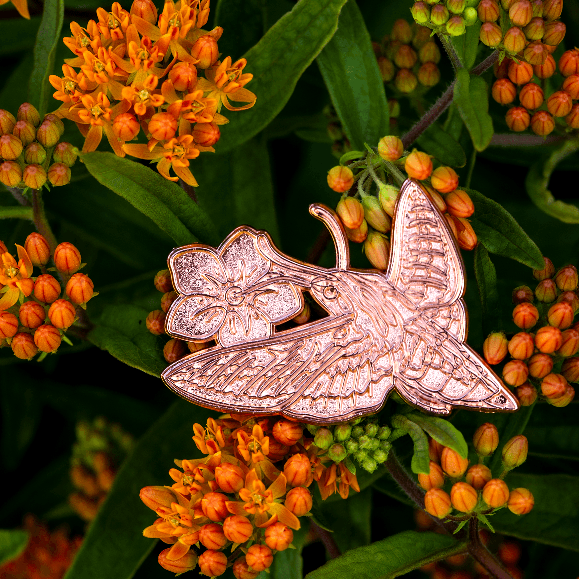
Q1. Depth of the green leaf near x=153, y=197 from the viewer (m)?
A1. approx. 0.141 m

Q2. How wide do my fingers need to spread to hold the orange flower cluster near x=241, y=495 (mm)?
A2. approx. 29 mm

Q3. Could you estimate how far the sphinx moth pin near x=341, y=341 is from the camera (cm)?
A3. approx. 13.8 cm

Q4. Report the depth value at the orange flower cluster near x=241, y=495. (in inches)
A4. approx. 5.3 in

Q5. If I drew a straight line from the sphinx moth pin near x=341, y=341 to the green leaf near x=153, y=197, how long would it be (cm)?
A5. approx. 3.6 cm

